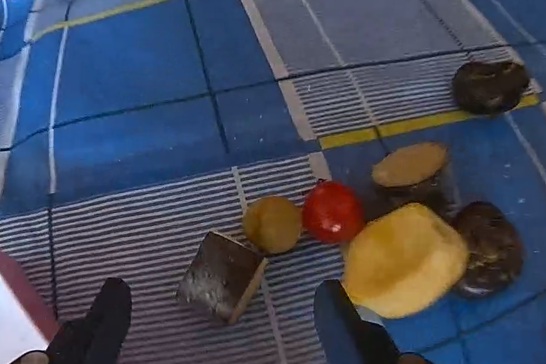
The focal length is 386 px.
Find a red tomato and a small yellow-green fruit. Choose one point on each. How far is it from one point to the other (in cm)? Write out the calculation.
Red tomato: at (332, 211), depth: about 15.0 cm
Small yellow-green fruit: at (273, 223), depth: about 15.1 cm
Offset across the image: about 2.5 cm
Depth offset = 15.1 - 15.0 = 0.1 cm
Total distance = sqrt(offset across the image^2 + depth offset^2) = sqrt(2.5^2 + 0.1^2) = 2.5 cm
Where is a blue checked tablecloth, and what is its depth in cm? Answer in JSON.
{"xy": [161, 98], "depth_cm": 21.2}
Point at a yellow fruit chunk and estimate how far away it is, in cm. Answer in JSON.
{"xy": [405, 260], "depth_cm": 12.5}
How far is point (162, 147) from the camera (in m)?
0.195
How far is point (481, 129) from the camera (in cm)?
18.3
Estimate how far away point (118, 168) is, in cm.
19.1
